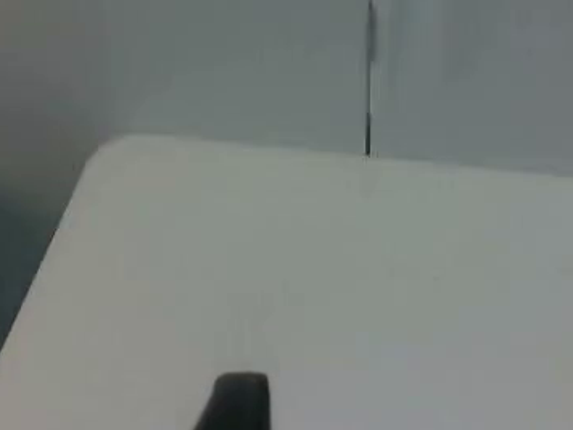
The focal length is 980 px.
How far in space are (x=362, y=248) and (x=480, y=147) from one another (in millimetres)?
116

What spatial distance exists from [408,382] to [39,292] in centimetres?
25.5

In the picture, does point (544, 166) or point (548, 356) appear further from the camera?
point (544, 166)

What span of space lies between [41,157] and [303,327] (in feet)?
0.961

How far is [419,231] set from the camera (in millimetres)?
693

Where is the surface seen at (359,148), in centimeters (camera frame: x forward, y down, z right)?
(73.8, -4.9, 5.5)

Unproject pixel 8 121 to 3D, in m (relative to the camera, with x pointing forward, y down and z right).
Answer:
(0.777, -0.074, -0.220)

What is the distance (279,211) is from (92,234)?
0.442ft

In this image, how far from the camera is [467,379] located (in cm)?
61.6

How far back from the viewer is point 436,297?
0.656m

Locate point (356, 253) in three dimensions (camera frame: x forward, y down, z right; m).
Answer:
(0.682, 0.027, 0.048)

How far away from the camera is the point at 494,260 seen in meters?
0.674

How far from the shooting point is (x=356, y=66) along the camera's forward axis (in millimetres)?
669

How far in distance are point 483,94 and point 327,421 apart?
24.2 centimetres

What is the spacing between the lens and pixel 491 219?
0.697 m

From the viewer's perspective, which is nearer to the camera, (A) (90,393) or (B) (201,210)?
(A) (90,393)

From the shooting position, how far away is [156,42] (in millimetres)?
682

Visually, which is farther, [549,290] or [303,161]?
[303,161]

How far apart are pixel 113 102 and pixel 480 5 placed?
0.286m

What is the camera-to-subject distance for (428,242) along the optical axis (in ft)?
2.253

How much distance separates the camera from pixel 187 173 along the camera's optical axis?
0.739 meters
